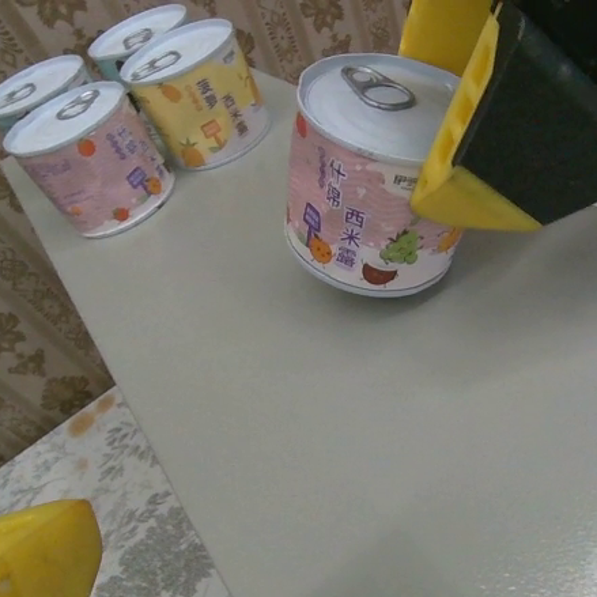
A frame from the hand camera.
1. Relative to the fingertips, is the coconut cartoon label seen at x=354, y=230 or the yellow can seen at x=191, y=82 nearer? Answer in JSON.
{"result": "coconut cartoon label"}
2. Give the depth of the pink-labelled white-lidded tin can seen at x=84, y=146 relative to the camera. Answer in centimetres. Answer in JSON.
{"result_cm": 28.7}
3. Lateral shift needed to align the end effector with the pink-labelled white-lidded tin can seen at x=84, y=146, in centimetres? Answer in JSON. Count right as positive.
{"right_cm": -14.8}
